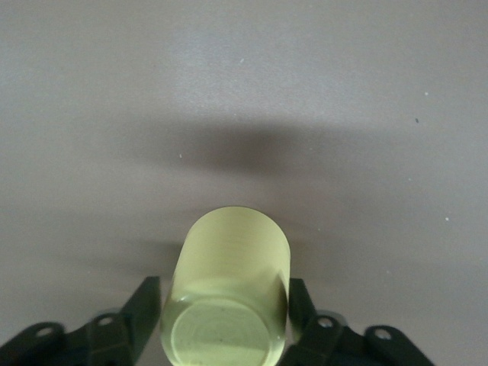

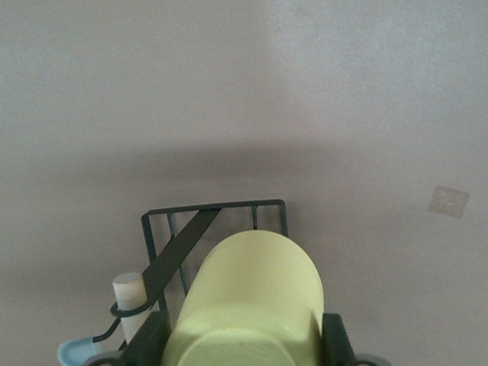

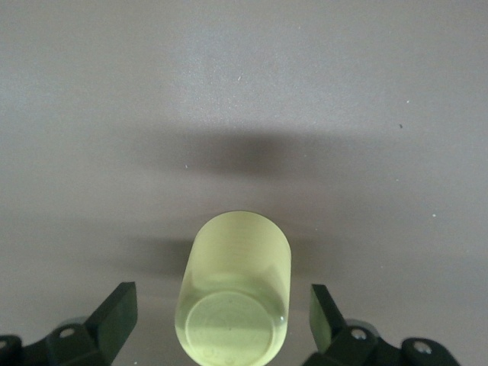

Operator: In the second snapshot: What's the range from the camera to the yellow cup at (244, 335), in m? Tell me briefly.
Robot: Around 0.125 m.
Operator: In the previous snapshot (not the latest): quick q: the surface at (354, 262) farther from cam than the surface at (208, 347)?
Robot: Yes
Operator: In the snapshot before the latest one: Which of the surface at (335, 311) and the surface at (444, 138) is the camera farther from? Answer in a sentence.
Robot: The surface at (335, 311), it's more distant.
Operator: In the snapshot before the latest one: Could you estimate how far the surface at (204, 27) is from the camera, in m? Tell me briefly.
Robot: 0.321 m or so.
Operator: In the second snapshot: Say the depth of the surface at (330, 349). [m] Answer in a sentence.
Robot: The surface at (330, 349) sits about 0.124 m away.
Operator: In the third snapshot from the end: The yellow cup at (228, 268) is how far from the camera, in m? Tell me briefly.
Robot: Roughly 0.134 m.
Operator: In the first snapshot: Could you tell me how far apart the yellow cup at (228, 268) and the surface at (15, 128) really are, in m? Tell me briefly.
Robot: Close to 0.179 m.
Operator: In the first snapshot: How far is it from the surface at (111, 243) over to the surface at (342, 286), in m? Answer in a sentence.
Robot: My estimate is 0.168 m.
